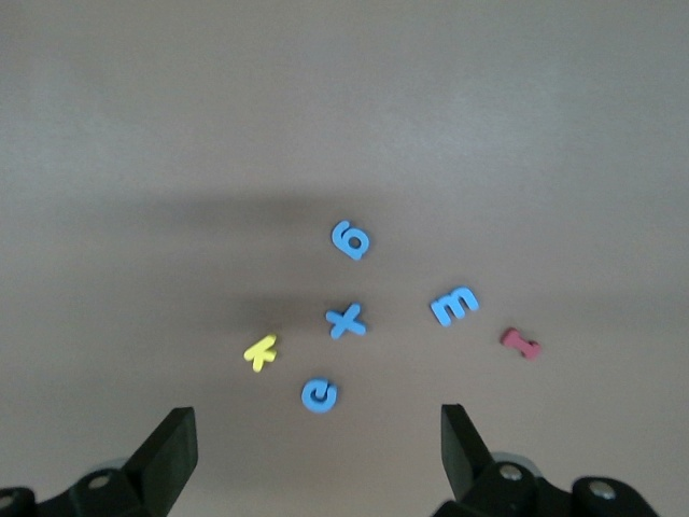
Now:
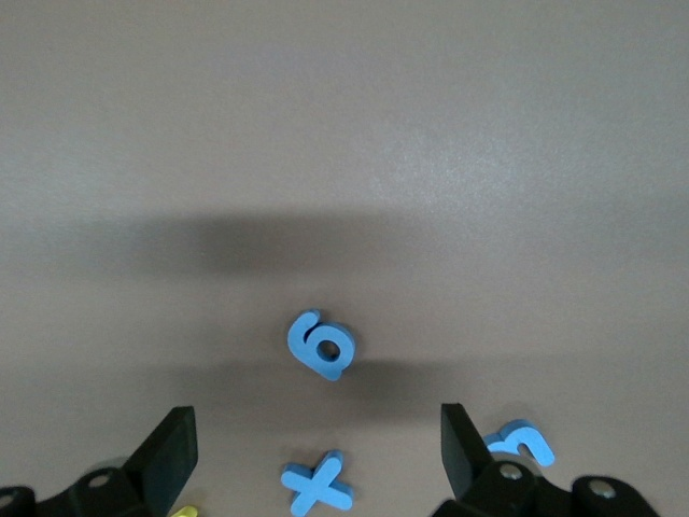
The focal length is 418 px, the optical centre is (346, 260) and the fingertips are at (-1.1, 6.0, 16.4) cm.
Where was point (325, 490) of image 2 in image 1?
[350, 323]
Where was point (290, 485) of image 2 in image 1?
[330, 319]
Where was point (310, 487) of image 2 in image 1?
[341, 321]
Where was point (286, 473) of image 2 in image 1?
[328, 312]
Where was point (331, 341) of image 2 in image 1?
[356, 238]
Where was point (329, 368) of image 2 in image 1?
[354, 253]
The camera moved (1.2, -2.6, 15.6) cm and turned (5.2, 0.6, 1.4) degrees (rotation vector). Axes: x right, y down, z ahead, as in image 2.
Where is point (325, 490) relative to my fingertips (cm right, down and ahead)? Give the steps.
In image 1: (350, 323)
Lens distortion: small
Without the rotation = (350, 323) rotated by (-5.2, -0.6, -1.4) degrees = (348, 362)
Disparity in y = 362 - 490 = -128 px
Pixels from centre = 362 - 260 = 102 px
Depth = (focal length × move down - pixels from centre × move ahead) / disparity = (418 × (-2.6) - 102 × 15.6) / (-128) = (-1086.8 - 1591.2) / (-128) = -2678 / (-128) = 20.9 cm
Right of the camera = (x - centre x) × depth / focal length = (325 - 346) × 20.9 / 418 = -1.1 cm
Down from the camera = (y - centre y) × depth / focal length = (490 - 260) × 20.9 / 418 = 11.5 cm
From the fingertips = (right, down, depth) - fingertips = (-1.1, 11.5, 20.9) - (-1.1, 6.0, 16.4) = (0.0, 5.5, 4.5) cm
Between the fingers? no
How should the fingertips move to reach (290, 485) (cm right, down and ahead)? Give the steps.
In image 1: (330, 319)
Lens distortion: small
Without the rotation = (330, 319) rotated by (-5.2, -0.6, -1.4) degrees = (327, 359)
Disparity in y = 359 - 485 = -126 px
Pixels from centre = 359 - 260 = 99 px
Depth = (focal length × move down - pixels from centre × move ahead) / disparity = (418 × (-2.6) - 99 × 15.6) / (-126) = (-1086.8 - 1544.4) / (-126) = -2631.2 / (-126) = 20.9 cm
Right of the camera ≈ -2.9 cm
Down from the camera ≈ 11.4 cm
From the fingertips = (right, down, depth) - fingertips = (-2.9, 11.4, 20.9) - (-1.1, 6.0, 16.4) = (-1.8, 5.4, 4.5) cm
Between the fingers? no
